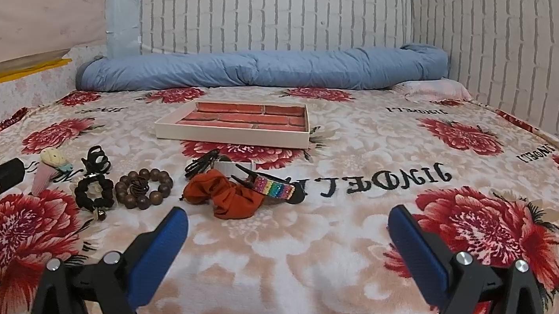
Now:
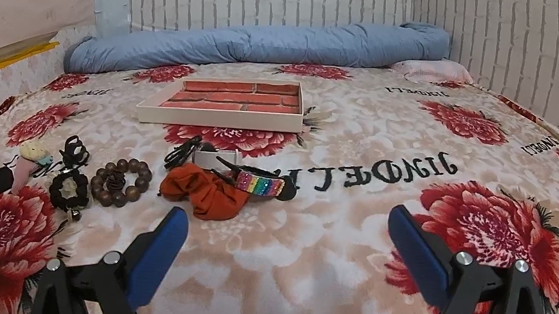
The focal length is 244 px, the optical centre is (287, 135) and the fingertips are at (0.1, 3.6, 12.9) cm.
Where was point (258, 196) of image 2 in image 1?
[272, 199]
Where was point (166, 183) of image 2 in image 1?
[191, 187]
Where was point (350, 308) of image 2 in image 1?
[354, 288]
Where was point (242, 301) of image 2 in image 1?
[261, 282]
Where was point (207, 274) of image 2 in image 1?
[230, 261]
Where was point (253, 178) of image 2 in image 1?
[268, 182]
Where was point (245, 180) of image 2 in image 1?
[261, 183]
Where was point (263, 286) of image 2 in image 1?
[279, 270]
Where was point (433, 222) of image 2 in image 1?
[427, 220]
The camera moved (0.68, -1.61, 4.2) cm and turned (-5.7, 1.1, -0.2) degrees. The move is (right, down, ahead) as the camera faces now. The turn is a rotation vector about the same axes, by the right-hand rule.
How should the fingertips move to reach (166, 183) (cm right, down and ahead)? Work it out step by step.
Same point in image 1: (191, 187)
Lens distortion: too large to triangulate
Estimated depth ≈ 22.5 cm
Right of the camera ≈ -12.3 cm
Down from the camera ≈ 4.9 cm
Offset = (right, down, depth) − fingertips = (-12.3, 4.9, 22.5) − (0.1, 3.6, 12.9) = (-12.4, 1.3, 9.6) cm
Is that point where the fingertips would close? no
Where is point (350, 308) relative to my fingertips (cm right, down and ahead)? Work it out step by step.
Same point in image 1: (354, 288)
Lens distortion: too large to triangulate
Estimated depth ≈ 14.4 cm
Right of the camera ≈ 4.7 cm
Down from the camera ≈ 12.9 cm
Offset = (right, down, depth) − fingertips = (4.7, 12.9, 14.4) − (0.1, 3.6, 12.9) = (4.6, 9.3, 1.5) cm
Is that point where the fingertips would close? no
